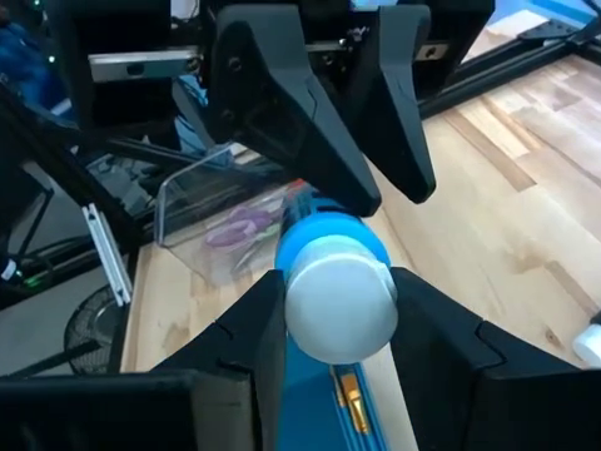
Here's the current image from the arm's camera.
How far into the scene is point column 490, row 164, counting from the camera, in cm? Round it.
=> approx. 50 centimeters
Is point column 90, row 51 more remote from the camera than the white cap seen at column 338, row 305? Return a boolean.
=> true
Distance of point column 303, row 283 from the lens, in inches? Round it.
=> approx. 4 inches
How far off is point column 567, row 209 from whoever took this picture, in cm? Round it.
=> approx. 41 centimeters
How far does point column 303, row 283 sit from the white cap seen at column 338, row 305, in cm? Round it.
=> approx. 1 centimeter
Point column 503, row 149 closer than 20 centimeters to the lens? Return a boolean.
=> false
